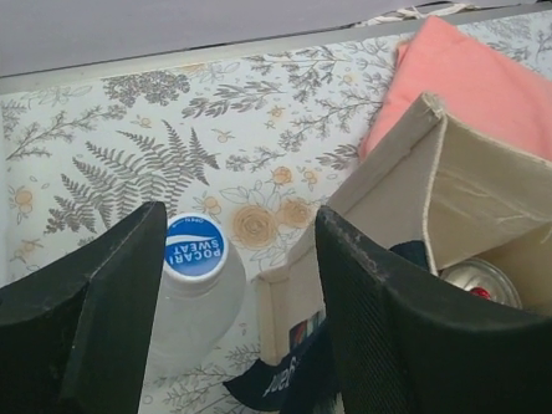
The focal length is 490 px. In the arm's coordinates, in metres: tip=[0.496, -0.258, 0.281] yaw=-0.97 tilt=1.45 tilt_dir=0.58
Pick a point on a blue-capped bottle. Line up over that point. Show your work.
Blue-capped bottle: pixel (203, 282)
Going straight down, the gripper lands at: (214, 267)
Gap right in the image ≈ -0.004 m
Gap up in the image ≈ -0.006 m
Image right, in the arm's axes = (cos(yaw), sin(yaw)) = (cos(-0.97), sin(-0.97)) = (0.565, -0.825)
Image up, in the arm's axes = (-sin(yaw), cos(yaw)) = (0.825, 0.565)
Move = gap right × image right + gap up × image up = -0.004 × (0.565, -0.825) + (-0.006) × (0.825, 0.565) = (-0.007, 0.000) m
Goal = tip + move = (0.496, -0.258) + (-0.007, 0.000) = (0.489, -0.258) m
Length of the move = √((-0.007)² + 0.000²) = 0.007 m
Lined up before moving (within 0.02 m)? 0.007 < 0.02, so yes
